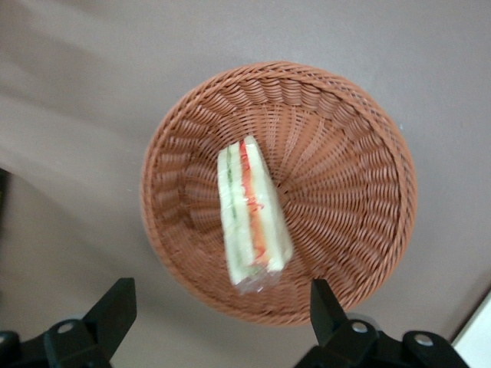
[request] If the image were mistakenly rotated 180 degrees, which side of centre would the basket at (x=345, y=192) land on, left or right?
[reply] Left
[request] Dragging the basket at (x=345, y=192) to the right in the image: away from the centre or toward the centre?
[reply] Away from the centre
